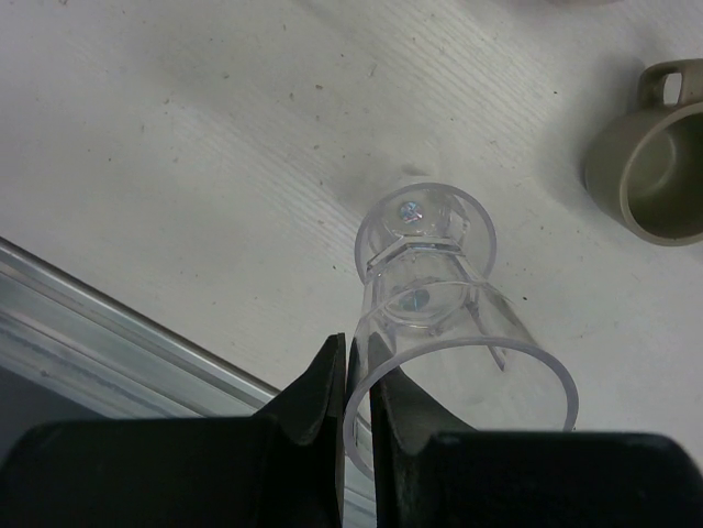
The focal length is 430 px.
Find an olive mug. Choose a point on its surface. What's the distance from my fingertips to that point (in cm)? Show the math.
Where the fingertips would meet: pixel (356, 323), depth ≈ 14.9 cm
Olive mug: pixel (648, 165), depth ≈ 23.8 cm
Forward = object depth - fingertip depth = 23.8 - 14.9 = 8.9 cm
Right of the fingertips ≈ 16.2 cm
Down from the fingertips ≈ -7.7 cm
Distance = sqrt(forward^2 + right^2 + down^2) = sqrt(8.9^2 + 16.2^2 + (-7.7)^2) = 20.0 cm
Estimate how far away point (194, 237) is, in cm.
26.3
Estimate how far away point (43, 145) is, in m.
0.239
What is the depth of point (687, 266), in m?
0.274
